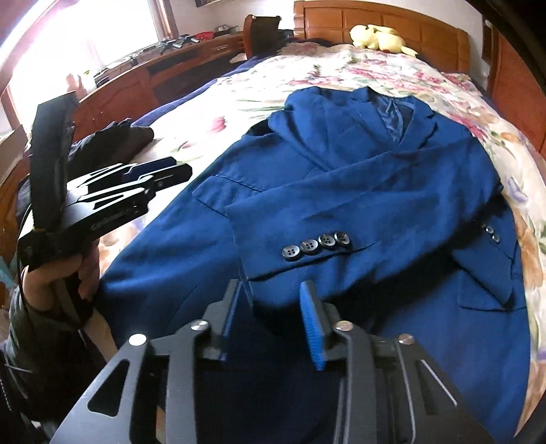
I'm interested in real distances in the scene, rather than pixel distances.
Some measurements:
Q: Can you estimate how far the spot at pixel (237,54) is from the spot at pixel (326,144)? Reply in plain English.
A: A string stretched from the spot at pixel (326,144) to the spot at pixel (237,54) would measure 1486 millimetres.
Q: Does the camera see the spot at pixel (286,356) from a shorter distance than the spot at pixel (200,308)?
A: Yes.
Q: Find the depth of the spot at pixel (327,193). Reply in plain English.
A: Relative to the camera, the spot at pixel (327,193) sits at a depth of 157 millimetres.
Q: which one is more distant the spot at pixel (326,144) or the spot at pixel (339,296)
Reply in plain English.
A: In this photo, of the spot at pixel (326,144) and the spot at pixel (339,296), the more distant one is the spot at pixel (326,144).
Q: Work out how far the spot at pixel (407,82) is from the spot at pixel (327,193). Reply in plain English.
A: Measured point to point, the spot at pixel (407,82) and the spot at pixel (327,193) are 734 millimetres apart.
